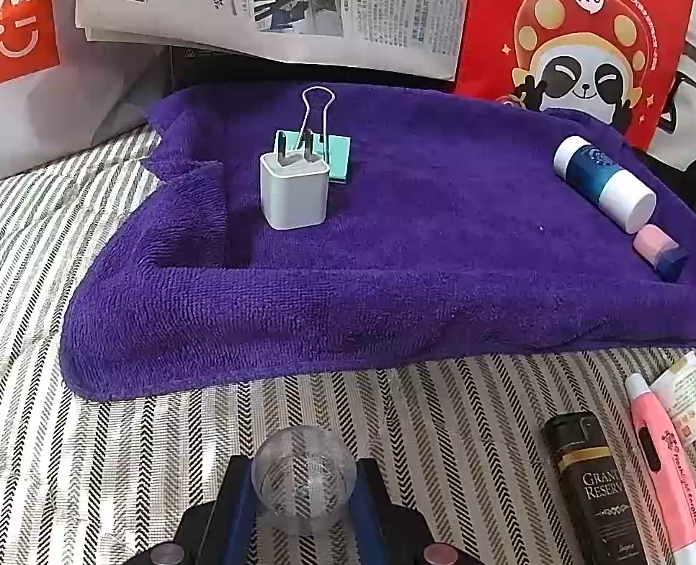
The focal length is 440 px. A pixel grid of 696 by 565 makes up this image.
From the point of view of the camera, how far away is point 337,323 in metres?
0.129

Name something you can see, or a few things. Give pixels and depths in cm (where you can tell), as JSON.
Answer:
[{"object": "purple towel", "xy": [417, 263]}, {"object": "teal binder clip", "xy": [320, 147]}, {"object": "clear plastic ball", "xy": [305, 485]}, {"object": "white charger", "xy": [294, 190], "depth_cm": 18.7}, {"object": "blue-and-white bottle", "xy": [604, 183], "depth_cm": 25.6}]

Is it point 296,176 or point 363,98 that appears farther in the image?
point 363,98

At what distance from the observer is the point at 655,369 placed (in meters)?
0.172

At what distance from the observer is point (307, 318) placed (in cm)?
12.5

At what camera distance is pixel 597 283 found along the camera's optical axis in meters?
0.150

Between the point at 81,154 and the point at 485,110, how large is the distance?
0.291 meters

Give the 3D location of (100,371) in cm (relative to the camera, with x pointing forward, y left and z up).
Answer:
(12.0, 7.7, -2.6)

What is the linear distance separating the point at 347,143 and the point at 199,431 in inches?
6.75

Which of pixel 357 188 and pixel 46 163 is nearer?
pixel 357 188

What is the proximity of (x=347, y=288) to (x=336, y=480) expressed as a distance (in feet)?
0.178

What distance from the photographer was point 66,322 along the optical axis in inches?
4.71

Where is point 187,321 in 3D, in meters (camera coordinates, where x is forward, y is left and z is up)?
(0.118, 0.045, -0.010)

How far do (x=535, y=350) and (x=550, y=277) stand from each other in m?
0.032

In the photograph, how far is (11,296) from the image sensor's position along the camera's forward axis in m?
0.159

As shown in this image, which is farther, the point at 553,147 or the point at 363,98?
the point at 553,147

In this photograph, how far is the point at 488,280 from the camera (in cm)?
14.1

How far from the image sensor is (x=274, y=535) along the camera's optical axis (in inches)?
4.09
